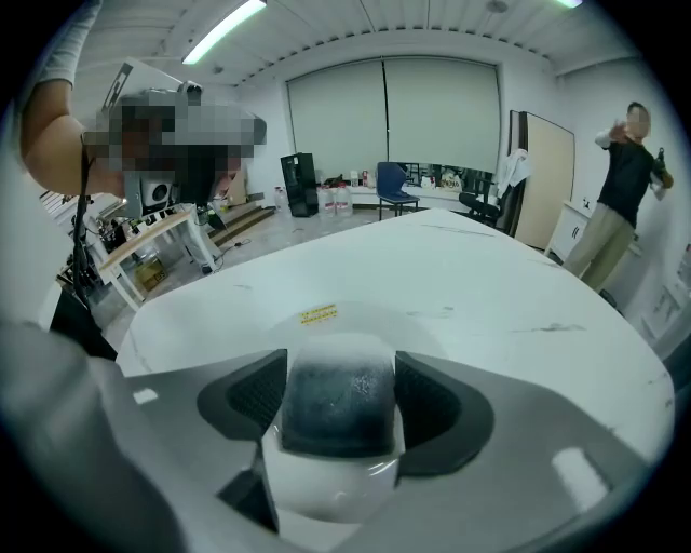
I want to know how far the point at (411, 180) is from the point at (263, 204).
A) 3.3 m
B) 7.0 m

A)

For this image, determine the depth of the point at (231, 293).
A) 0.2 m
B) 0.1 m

A)

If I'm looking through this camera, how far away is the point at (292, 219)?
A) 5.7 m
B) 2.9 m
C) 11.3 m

B)

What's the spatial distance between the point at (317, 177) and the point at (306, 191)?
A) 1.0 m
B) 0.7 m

B)

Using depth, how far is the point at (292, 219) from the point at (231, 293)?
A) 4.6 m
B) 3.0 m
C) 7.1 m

B)

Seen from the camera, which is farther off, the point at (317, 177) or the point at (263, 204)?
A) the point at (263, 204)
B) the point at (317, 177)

A)

